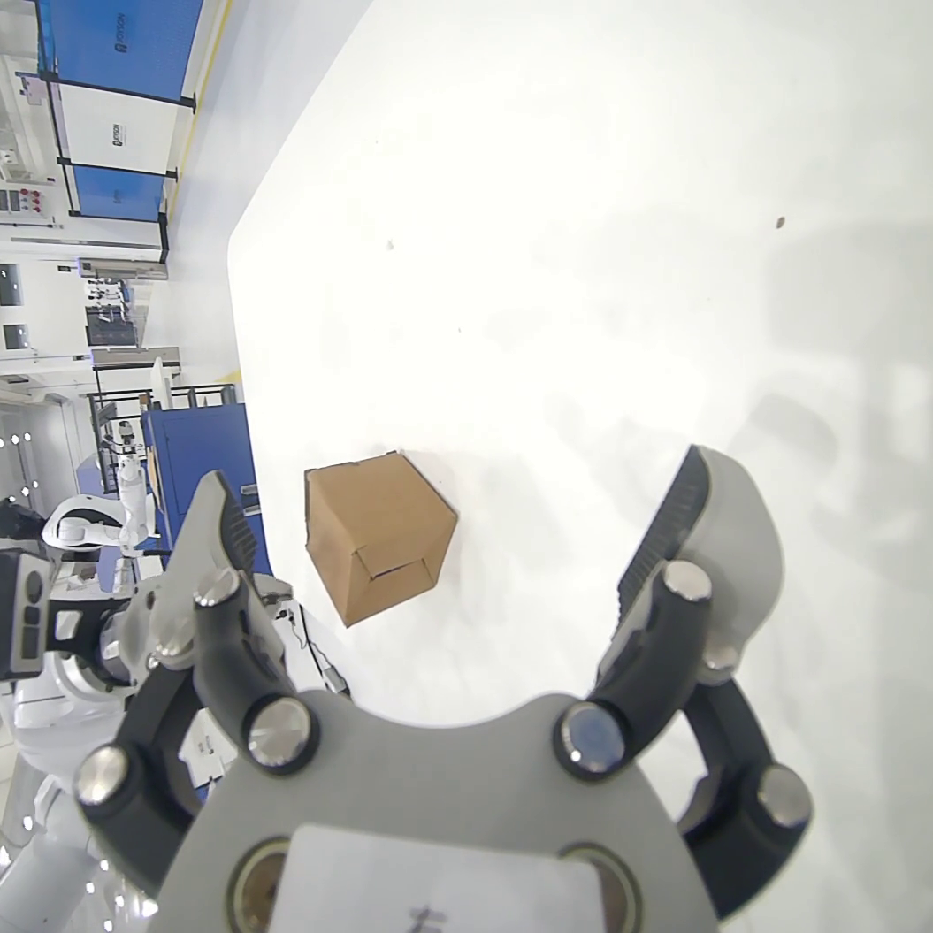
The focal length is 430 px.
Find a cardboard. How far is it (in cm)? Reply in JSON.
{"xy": [379, 530], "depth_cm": 27.8}
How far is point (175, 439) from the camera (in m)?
1.22
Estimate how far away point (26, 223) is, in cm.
403.9
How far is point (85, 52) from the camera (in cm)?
279.5
